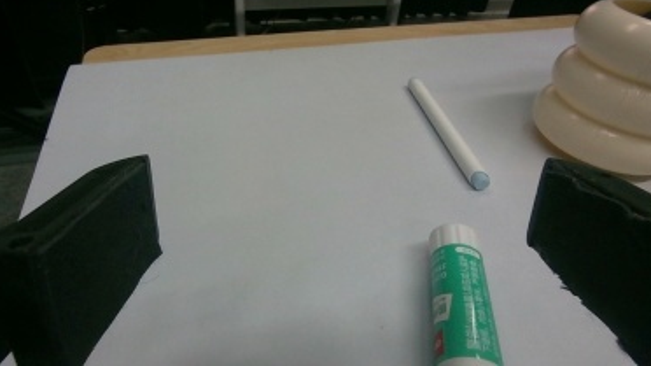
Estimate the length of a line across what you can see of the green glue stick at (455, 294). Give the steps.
True size ~ 2.4 cm
Edges: (432, 295), (489, 294)
Size in pixels = sqrt((489 - 432)**2 + (295 - 294)**2) = 57 px
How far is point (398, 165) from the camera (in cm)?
26.9
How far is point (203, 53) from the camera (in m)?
0.44
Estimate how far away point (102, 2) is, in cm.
167.0
